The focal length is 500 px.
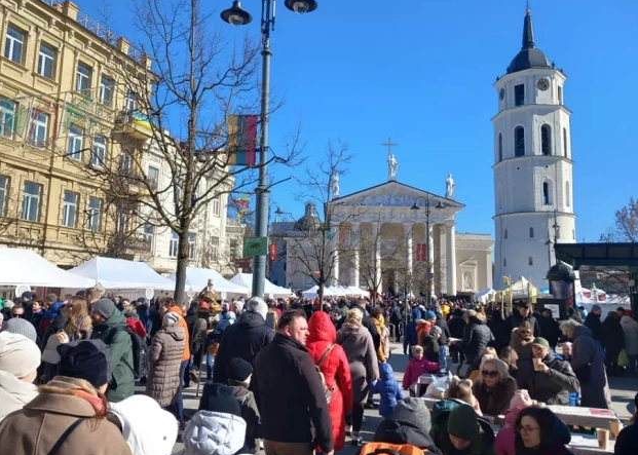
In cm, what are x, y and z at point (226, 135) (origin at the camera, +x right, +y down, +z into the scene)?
(-210, -210, 1133)

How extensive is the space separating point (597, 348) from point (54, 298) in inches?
429

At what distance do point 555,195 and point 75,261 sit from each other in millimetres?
59615

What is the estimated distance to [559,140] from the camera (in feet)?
220

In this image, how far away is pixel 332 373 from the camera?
494cm

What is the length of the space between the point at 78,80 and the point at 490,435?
28.4m

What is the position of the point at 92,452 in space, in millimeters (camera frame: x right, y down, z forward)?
(-887, 883, 1973)

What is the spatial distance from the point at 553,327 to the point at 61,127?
704 inches

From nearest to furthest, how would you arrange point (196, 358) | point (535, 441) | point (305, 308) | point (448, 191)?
point (535, 441)
point (196, 358)
point (305, 308)
point (448, 191)

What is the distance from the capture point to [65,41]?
25416 millimetres

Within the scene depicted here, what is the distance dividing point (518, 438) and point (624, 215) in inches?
1675

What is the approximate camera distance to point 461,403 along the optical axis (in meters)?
4.04

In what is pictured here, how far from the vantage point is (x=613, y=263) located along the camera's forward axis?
15.9 meters

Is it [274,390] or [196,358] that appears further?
[196,358]

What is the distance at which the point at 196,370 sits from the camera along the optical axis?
1183 centimetres

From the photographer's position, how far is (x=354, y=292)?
1645 inches

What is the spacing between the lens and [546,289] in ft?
164

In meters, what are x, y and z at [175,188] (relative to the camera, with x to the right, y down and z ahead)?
(-3.02, -0.82, 10.50)

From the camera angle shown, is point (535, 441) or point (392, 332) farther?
point (392, 332)

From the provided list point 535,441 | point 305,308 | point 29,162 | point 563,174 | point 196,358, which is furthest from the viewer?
point 563,174

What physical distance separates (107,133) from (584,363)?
24.2 meters

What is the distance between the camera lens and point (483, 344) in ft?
30.1

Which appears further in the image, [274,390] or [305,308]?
[305,308]
